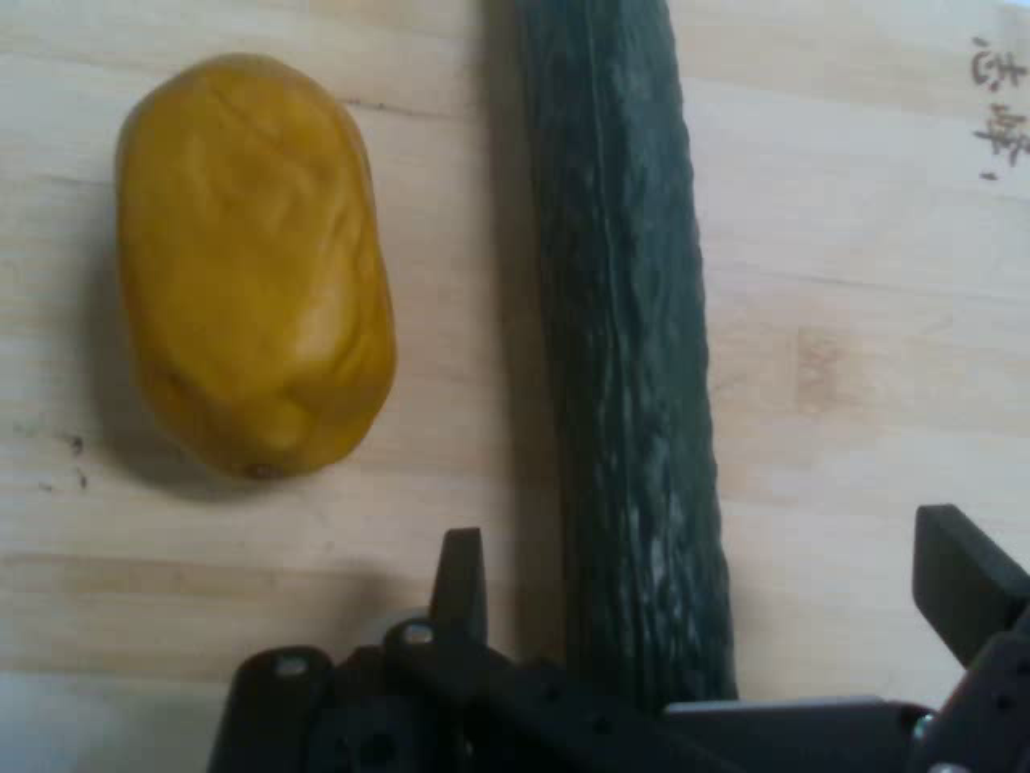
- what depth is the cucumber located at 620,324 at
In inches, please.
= 8.2
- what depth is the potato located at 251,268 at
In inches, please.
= 7.0
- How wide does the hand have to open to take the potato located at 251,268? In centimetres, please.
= 4.8
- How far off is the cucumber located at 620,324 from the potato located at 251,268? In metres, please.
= 0.077
